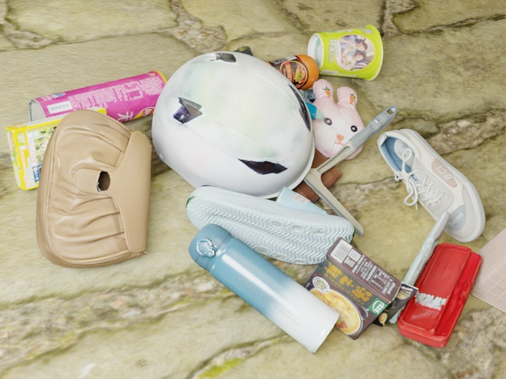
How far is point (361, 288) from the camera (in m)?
0.885
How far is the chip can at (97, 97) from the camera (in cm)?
102.4
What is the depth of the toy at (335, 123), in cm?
118.1
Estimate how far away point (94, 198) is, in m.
0.822
